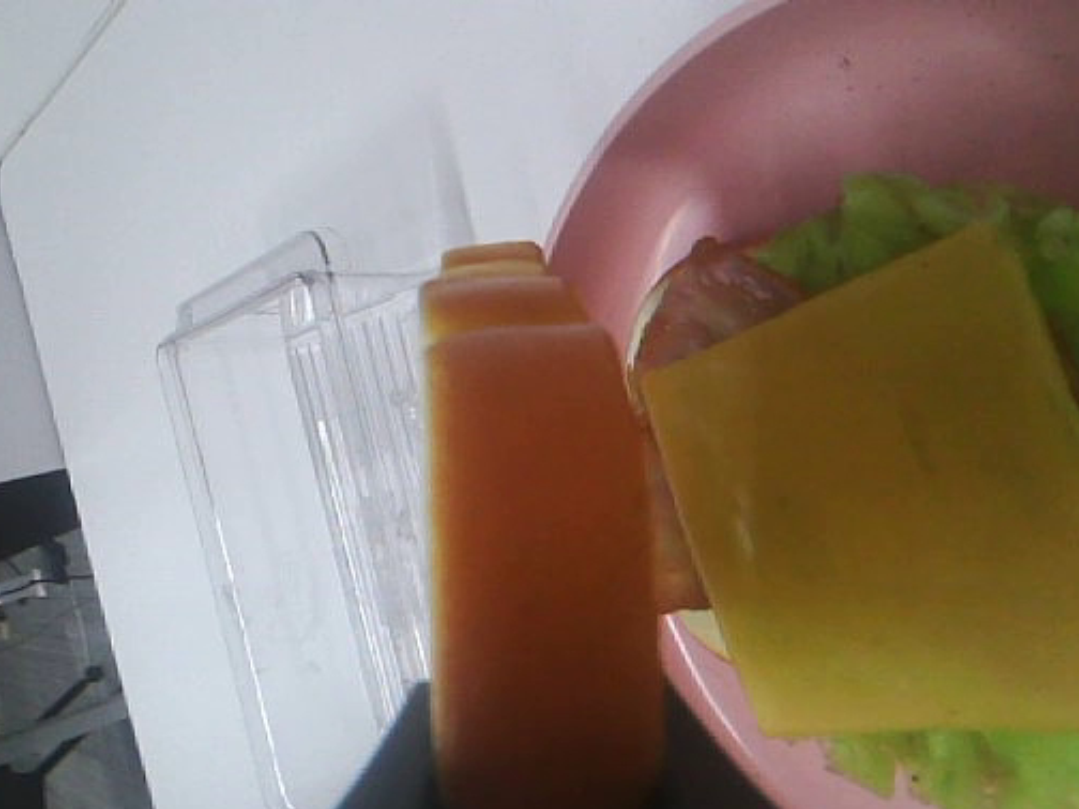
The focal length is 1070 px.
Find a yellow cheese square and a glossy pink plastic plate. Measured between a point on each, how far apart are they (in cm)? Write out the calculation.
Yellow cheese square: pixel (910, 540), depth ≈ 18.5 cm
Glossy pink plastic plate: pixel (1062, 97), depth ≈ 17.9 cm
Difference across the image ≈ 7.7 cm
Depth difference = 18.5 - 17.9 = 0.6 cm
Total distance = √(difference across the image² + depth difference²) = √(7.7² + 0.6²) = 7.7 cm
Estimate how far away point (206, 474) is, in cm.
41.1
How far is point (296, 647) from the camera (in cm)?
43.1
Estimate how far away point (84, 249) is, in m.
0.584
